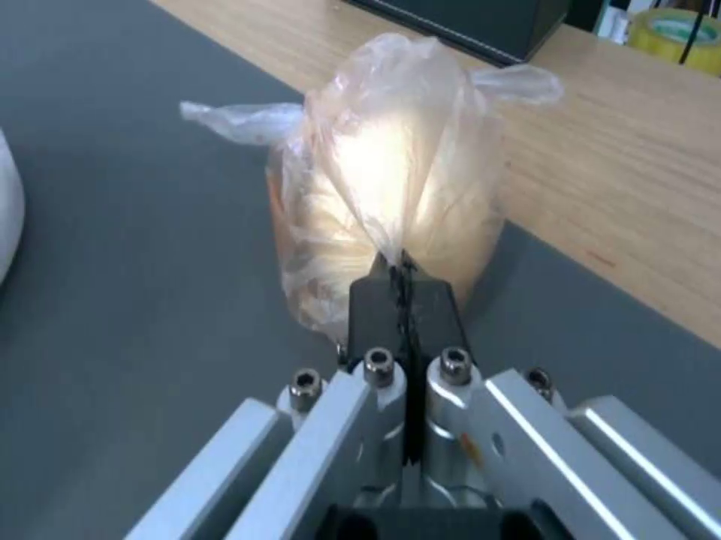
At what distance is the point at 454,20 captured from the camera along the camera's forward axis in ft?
0.98

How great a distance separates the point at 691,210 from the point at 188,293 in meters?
0.26

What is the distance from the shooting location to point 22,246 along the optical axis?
170 mm

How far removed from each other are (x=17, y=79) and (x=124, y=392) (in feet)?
0.74

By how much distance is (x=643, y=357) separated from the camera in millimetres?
149

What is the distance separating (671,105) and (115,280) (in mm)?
361

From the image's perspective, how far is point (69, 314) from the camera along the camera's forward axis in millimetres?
152

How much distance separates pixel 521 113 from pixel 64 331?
0.27 metres

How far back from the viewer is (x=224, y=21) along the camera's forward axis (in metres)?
0.31

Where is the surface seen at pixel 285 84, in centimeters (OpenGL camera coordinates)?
(-5.4, 9.7, -25.3)

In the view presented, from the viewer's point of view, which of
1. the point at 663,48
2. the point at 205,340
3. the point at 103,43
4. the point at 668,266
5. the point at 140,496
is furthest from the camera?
the point at 663,48

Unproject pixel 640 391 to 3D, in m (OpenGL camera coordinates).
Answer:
(0.108, -0.035, -0.141)

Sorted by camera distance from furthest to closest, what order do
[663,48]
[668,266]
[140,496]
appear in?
[663,48] → [668,266] → [140,496]

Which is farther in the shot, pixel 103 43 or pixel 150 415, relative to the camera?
pixel 103 43

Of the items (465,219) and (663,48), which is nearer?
(465,219)

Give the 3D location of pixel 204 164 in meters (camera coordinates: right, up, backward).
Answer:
(-0.089, 0.045, -0.206)

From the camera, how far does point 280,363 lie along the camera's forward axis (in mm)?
143

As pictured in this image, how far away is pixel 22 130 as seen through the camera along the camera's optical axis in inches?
8.56

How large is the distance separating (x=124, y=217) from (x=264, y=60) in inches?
5.74

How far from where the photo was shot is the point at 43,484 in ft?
0.39

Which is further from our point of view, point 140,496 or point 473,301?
point 473,301

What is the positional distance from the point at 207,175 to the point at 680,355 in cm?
23.3

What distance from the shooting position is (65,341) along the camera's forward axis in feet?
0.48
